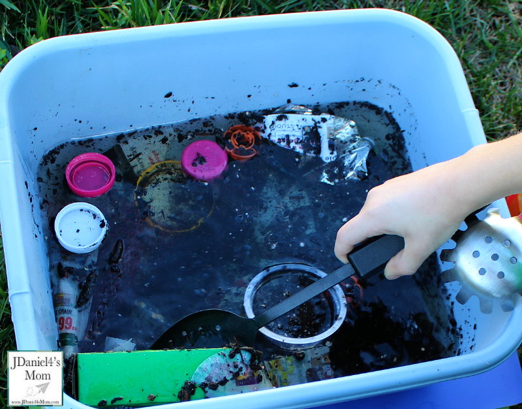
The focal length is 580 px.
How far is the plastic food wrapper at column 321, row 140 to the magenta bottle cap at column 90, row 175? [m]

0.186

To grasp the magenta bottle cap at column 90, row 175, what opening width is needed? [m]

0.039

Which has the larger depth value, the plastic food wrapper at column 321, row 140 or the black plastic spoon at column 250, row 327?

plastic food wrapper

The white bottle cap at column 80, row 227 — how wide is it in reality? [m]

0.039

